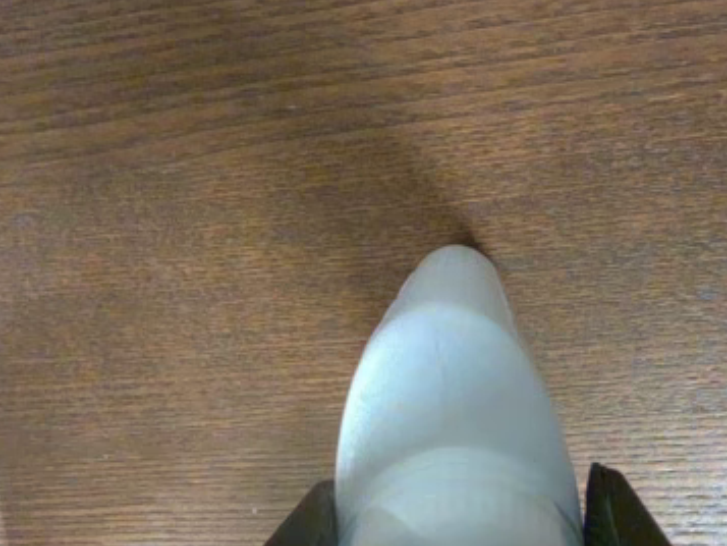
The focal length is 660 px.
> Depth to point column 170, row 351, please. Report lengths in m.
0.196 metres
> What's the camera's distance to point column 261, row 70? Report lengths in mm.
182 millimetres
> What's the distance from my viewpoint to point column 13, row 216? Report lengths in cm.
20.2 centimetres
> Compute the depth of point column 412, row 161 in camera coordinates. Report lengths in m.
0.176 metres
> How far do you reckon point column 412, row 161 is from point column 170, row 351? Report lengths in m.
0.088 metres
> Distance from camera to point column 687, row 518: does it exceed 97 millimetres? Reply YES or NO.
YES
